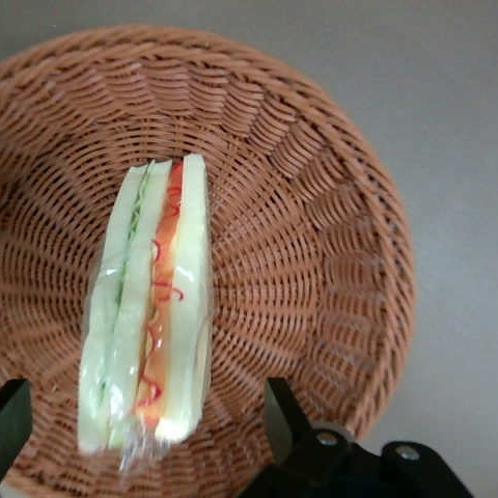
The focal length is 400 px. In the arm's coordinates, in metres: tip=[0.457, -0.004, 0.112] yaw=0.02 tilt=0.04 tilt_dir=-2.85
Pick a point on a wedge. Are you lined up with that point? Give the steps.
Wedge: at (146, 311)
Spot straight below the gripper: (171, 376)
Error right in the picture ≈ -0.013 m
Error up in the picture ≈ 0.023 m
Picture right, in the arm's axes = (cos(yaw), sin(yaw)) = (cos(0.02), sin(0.02)) = (1.000, 0.020)
Picture up, in the arm's axes = (-sin(yaw), cos(yaw)) = (-0.020, 1.000)
Move = error right × picture right + error up × picture up = -0.013 × (1.000, 0.020) + 0.023 × (-0.020, 1.000) = (-0.013, 0.023) m
New position = tip + move = (0.457, -0.004) + (-0.013, 0.023) = (0.444, 0.019) m
Length of the move = √((-0.013)² + 0.023²) = 0.026 m
Lined up (within 0.02 m)? 0.026 ≥ 0.02, so no
